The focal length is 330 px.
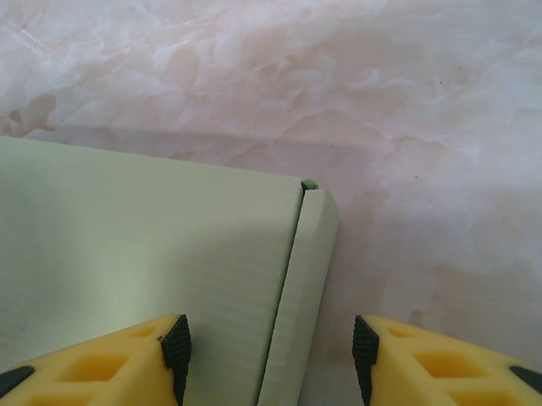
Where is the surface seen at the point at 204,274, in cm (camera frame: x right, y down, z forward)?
(-2.0, 2.0, 9.8)

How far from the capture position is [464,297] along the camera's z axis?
0.109 metres

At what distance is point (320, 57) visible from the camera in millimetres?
147

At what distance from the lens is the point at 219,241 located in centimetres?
9.8

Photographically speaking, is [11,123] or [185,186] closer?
[185,186]

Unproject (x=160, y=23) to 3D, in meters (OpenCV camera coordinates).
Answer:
(-0.062, -0.103, 0.185)

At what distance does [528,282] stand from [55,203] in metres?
0.164

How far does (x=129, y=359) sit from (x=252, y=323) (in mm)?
33

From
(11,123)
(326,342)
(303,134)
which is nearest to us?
(326,342)

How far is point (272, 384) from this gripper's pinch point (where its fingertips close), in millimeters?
13

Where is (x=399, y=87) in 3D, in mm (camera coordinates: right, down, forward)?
(51, -48, 132)

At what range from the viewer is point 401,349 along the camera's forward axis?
0.069 m

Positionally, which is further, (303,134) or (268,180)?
(303,134)

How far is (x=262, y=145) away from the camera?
146mm

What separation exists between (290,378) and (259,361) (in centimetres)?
1.4

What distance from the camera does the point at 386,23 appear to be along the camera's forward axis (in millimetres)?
140

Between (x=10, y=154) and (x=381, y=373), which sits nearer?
(x=381, y=373)

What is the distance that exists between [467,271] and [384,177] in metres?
0.043

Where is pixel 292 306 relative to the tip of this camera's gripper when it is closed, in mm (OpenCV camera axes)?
(5, -8, -3)

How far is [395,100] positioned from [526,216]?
62 mm

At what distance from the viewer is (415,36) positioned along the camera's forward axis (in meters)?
0.135

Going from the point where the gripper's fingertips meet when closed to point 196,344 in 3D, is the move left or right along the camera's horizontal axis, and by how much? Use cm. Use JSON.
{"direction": "left", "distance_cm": 2.2}

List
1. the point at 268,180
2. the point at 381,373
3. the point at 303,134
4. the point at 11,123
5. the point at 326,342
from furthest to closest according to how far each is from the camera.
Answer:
the point at 11,123
the point at 303,134
the point at 326,342
the point at 268,180
the point at 381,373

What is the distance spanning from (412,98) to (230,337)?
11.0cm

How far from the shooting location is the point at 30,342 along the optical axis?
0.378 feet

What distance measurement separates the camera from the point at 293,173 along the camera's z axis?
0.138 metres

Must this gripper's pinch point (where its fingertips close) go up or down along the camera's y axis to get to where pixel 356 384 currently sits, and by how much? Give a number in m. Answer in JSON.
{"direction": "down", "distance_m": 0.026}
